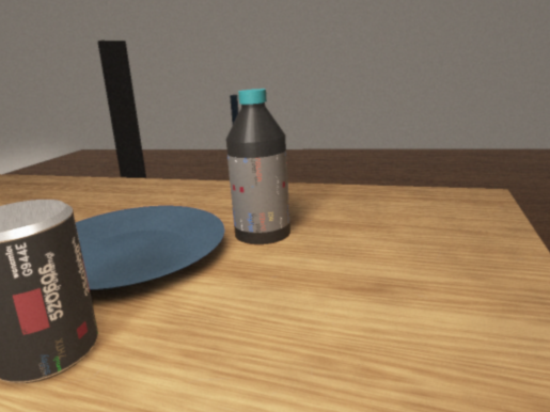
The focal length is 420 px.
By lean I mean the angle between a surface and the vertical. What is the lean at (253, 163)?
~0°
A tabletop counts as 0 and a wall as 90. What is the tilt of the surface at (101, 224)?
~22°
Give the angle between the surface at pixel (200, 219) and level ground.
~23°
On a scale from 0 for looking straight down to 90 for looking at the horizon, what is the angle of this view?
~70°
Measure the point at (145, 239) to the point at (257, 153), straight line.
~0.178 m
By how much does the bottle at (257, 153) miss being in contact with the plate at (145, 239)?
~0.013 m
